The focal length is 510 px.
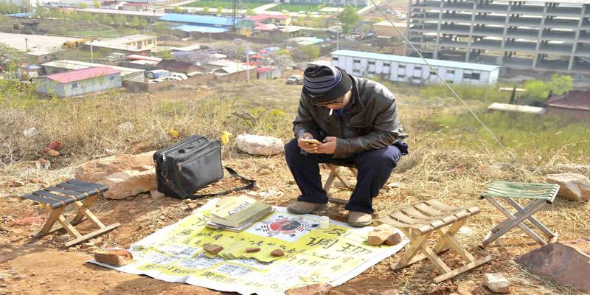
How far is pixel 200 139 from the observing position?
4.30m

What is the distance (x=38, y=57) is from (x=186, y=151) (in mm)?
15219

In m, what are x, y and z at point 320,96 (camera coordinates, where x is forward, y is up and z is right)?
(3.04, 0.30, 0.15)

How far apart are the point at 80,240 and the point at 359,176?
1838 mm

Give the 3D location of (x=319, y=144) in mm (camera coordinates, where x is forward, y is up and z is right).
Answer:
(3154, 16, 153)

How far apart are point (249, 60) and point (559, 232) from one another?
28732mm

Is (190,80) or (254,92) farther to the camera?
(190,80)

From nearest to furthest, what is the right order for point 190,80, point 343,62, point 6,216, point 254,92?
1. point 6,216
2. point 254,92
3. point 190,80
4. point 343,62

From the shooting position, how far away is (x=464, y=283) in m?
2.54

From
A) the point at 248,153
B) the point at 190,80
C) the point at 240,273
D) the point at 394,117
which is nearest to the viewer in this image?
the point at 240,273

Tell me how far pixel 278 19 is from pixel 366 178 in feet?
142

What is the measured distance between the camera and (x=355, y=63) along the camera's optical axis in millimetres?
29891

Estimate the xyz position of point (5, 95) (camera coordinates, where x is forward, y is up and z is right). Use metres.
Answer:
(6.79, 0.69, -3.85)

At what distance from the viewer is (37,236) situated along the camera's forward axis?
342 centimetres

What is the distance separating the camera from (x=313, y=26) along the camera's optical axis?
43.9 meters

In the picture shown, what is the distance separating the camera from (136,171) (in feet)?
13.7

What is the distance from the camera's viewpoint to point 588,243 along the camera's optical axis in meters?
2.86

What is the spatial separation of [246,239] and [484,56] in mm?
34054

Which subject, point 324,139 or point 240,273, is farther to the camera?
point 324,139

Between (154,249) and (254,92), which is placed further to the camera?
(254,92)

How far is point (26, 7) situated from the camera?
3541 cm

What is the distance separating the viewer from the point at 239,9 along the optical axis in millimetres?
47125

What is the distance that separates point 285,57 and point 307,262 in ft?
98.5
